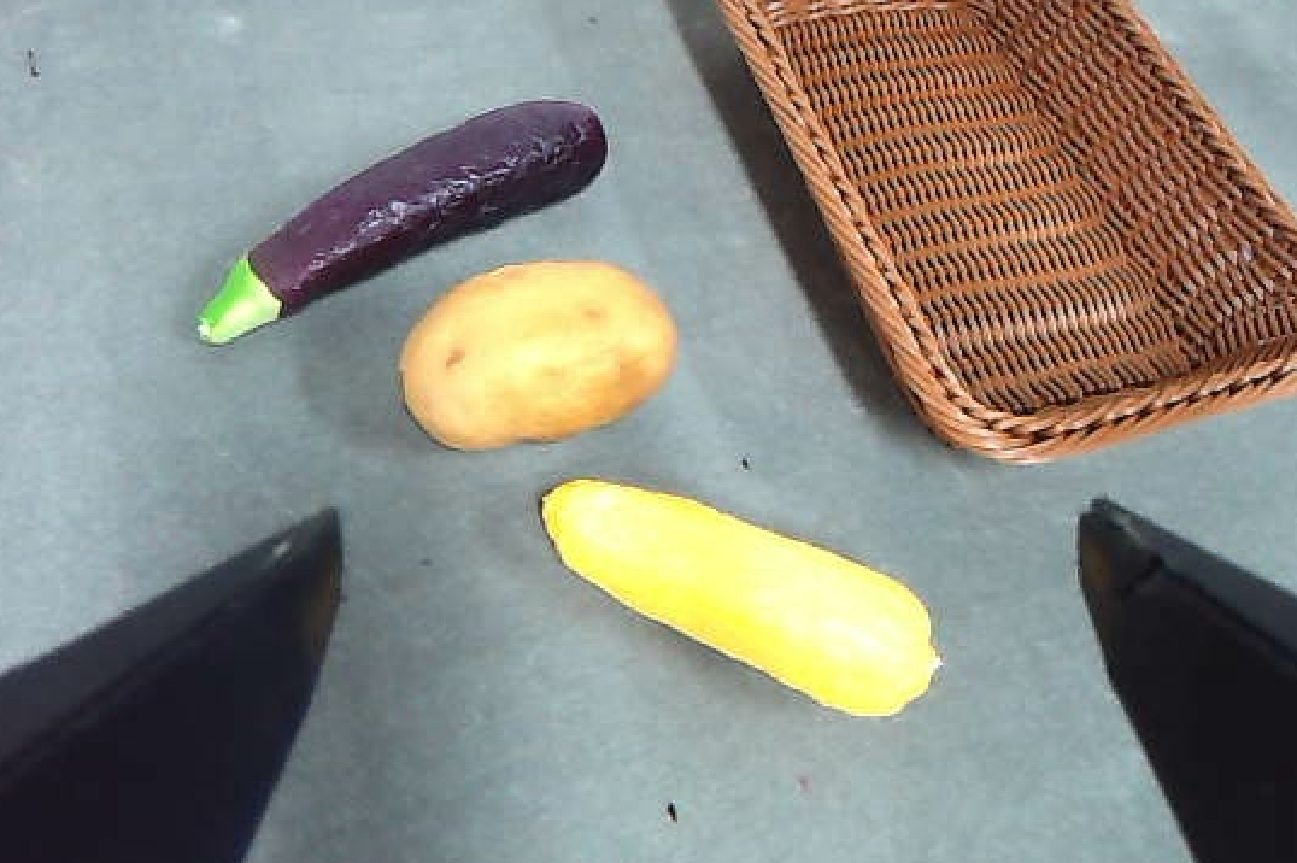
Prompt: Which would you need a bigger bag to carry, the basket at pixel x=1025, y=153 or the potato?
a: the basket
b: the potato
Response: a

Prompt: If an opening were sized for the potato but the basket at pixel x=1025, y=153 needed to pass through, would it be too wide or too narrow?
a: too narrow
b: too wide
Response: a

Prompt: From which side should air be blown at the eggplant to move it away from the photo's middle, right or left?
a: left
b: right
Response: b

